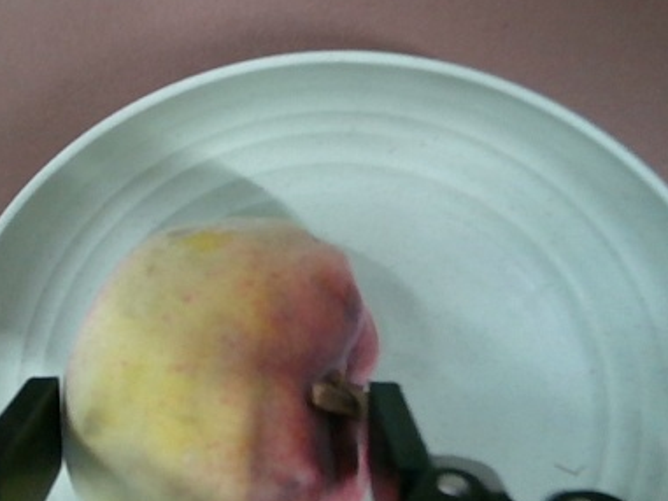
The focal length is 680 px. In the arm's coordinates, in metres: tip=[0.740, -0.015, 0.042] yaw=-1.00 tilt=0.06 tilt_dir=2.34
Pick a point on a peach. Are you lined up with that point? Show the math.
Peach: at (221, 361)
Where the gripper would land: (219, 408)
Gap right in the image ≈ 0.005 m
Gap up in the image ≈ 0.026 m
Image right, in the arm's axes = (cos(yaw), sin(yaw)) = (cos(-1.00), sin(-1.00)) = (0.540, -0.841)
Image up, in the arm's axes = (-sin(yaw), cos(yaw)) = (0.841, 0.540)
Move = gap right × image right + gap up × image up = 0.005 × (0.540, -0.841) + 0.026 × (0.841, 0.540) = (0.025, 0.010) m
Target = tip + move = (0.740, -0.015) + (0.025, 0.010) = (0.765, -0.005) m
Length of the move = √(0.025² + 0.010²) = 0.027 m
Lined up (within 0.02 m)? 0.027 ≥ 0.02, so no
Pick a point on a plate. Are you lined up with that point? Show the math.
Plate: at (568, 338)
Where the gripper would land: (219, 408)
Gap right in the image ≈ 0.098 m
Gap up in the image ≈ 0.003 m
Image right, in the arm's axes = (cos(yaw), sin(yaw)) = (cos(-1.00), sin(-1.00)) = (0.540, -0.841)
Image up, in the arm's axes = (-sin(yaw), cos(yaw)) = (0.841, 0.540)
Move = gap right × image right + gap up × image up = 0.098 × (0.540, -0.841) + 0.003 × (0.841, 0.540) = (0.055, -0.081) m
Target = tip + move = (0.740, -0.015) + (0.055, -0.081) = (0.795, -0.096) m
Length of the move = √(0.055² + (-0.081)²) = 0.098 m
Lined up (within 0.02 m)? 0.098 ≥ 0.02, so no
